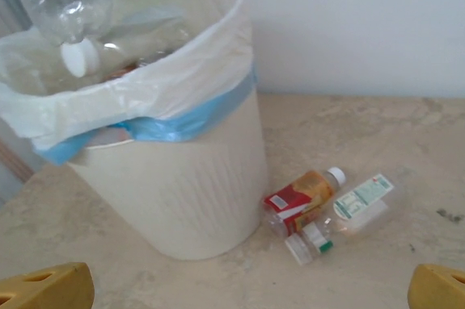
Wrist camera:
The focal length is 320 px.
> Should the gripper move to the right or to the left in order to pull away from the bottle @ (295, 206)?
left
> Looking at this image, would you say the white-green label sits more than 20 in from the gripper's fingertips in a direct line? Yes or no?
no
